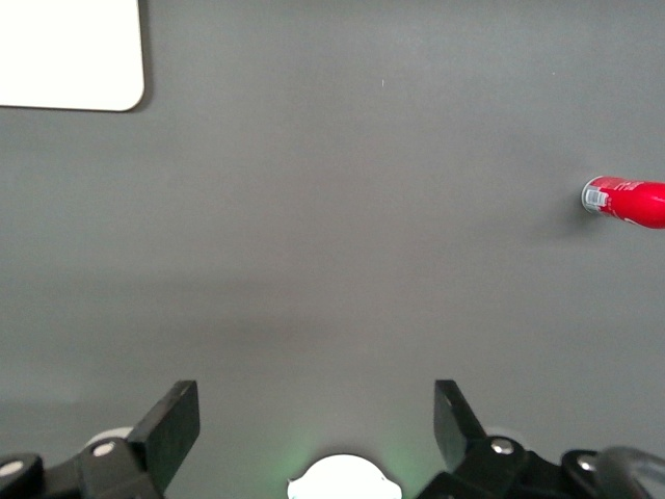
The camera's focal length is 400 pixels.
**Question:** What lateral and vertical jog brings the TCP onto the line toward the red bottle? Answer in a sentence.
**Answer:** Move the gripper 0.332 m to the right and 0.069 m up.

**Question:** find the forward offset of the red bottle from the fingertips along the gripper's axis
Tell me briefly.
**Answer:** 0.287 m ahead.

